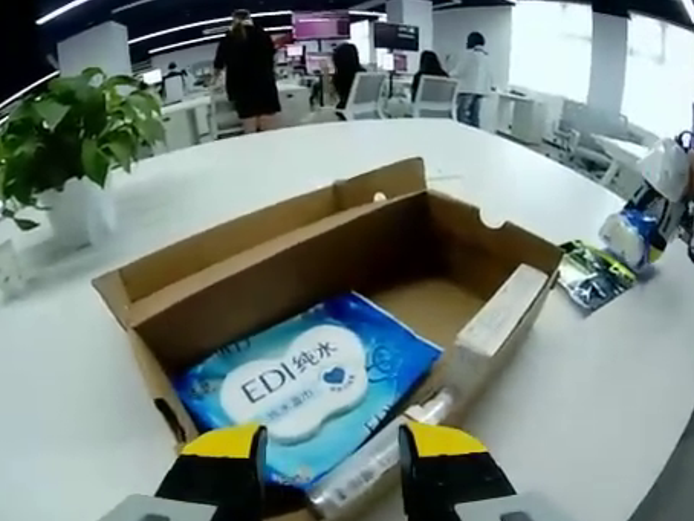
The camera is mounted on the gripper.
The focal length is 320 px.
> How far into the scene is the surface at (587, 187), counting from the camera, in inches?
24.9 in
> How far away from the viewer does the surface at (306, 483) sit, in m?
0.153 m
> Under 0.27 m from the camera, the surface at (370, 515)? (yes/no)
yes
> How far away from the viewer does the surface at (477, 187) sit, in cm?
56.4 cm
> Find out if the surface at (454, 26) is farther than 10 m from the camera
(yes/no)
no
